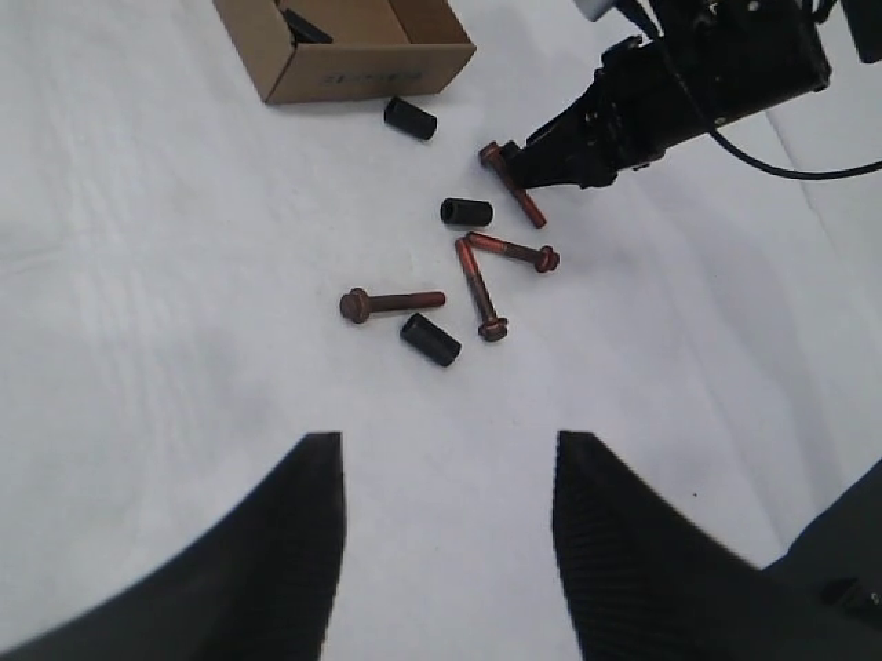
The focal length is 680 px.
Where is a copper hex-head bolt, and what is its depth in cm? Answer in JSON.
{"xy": [491, 157], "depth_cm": 49.3}
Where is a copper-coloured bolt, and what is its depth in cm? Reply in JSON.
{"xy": [543, 258], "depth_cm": 47.6}
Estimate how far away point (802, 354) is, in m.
0.64
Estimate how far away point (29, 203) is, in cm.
31.2
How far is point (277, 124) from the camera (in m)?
0.41
